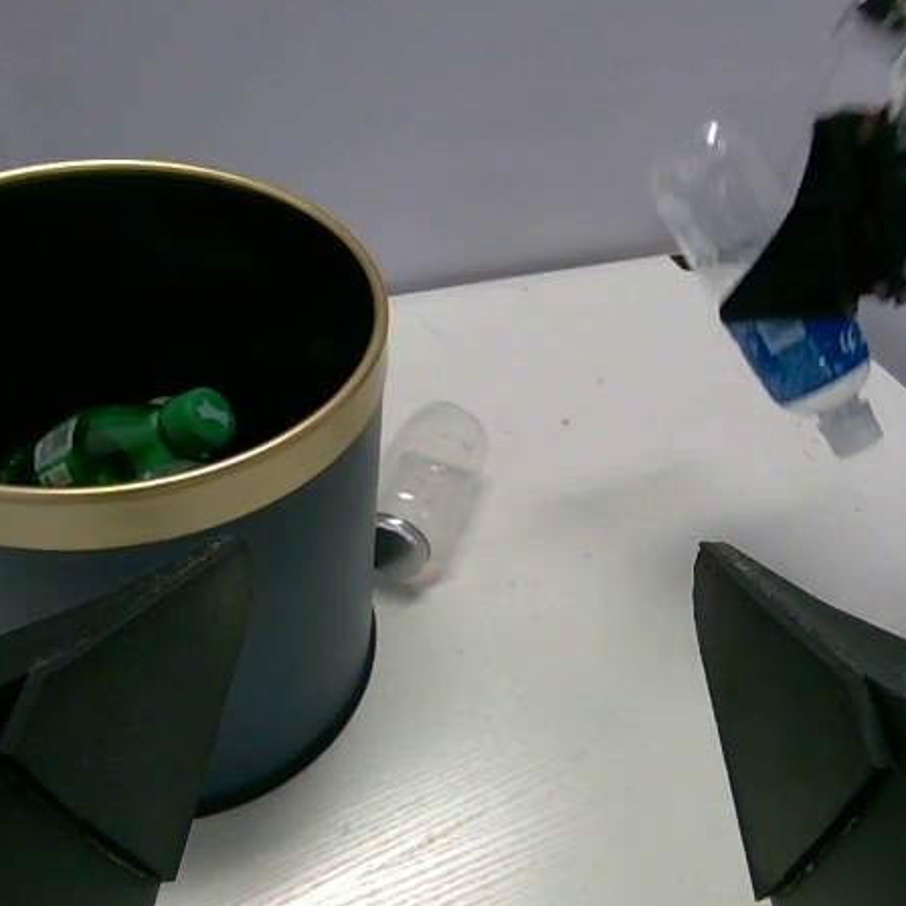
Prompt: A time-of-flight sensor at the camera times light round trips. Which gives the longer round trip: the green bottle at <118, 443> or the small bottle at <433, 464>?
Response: The small bottle

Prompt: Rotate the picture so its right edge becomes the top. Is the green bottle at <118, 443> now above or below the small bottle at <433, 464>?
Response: Below

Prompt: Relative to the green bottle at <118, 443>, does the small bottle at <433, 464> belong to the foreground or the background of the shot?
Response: The background

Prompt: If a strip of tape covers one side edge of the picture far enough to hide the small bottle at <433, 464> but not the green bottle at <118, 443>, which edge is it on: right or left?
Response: Right

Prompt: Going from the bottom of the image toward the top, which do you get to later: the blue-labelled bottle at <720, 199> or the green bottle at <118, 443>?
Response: The blue-labelled bottle

